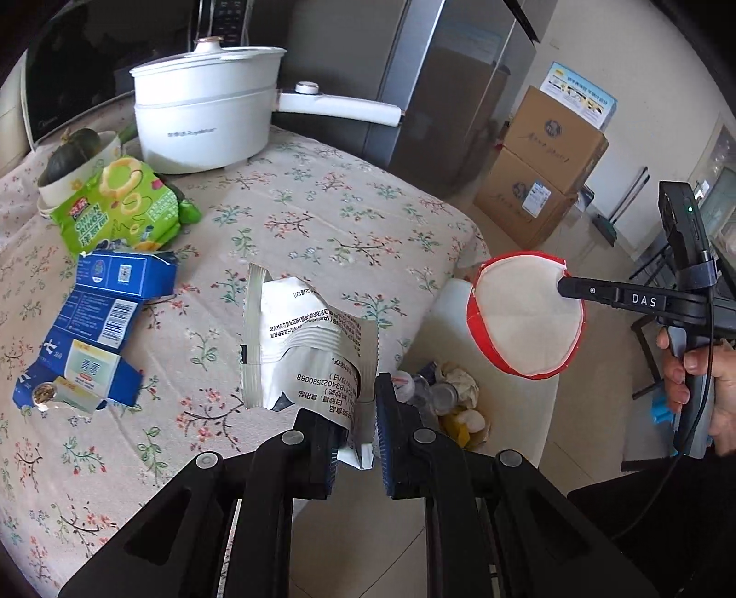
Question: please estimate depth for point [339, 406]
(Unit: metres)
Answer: Roughly 0.088 m from the viewpoint.

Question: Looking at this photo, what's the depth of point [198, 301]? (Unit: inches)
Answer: It's roughly 8.5 in from the lens.

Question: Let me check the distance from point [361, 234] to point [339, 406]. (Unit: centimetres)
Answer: Looks like 25.2 cm.

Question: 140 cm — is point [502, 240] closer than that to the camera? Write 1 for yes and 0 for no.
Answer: 1

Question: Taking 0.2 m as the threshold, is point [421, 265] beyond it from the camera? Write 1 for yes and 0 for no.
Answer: 1

